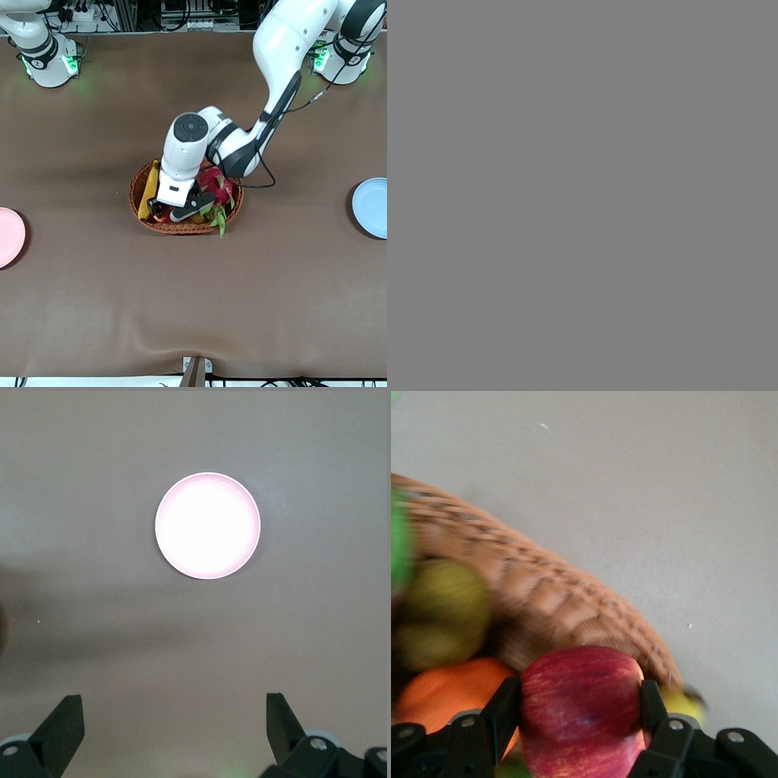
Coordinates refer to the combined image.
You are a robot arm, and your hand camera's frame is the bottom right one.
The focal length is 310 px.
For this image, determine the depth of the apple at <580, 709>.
0.130m.

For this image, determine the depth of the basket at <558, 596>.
0.208m.

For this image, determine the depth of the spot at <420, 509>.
0.173m.

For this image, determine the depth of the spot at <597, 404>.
0.255m.

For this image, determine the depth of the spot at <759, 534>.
0.294m.

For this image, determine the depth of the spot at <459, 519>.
0.176m.

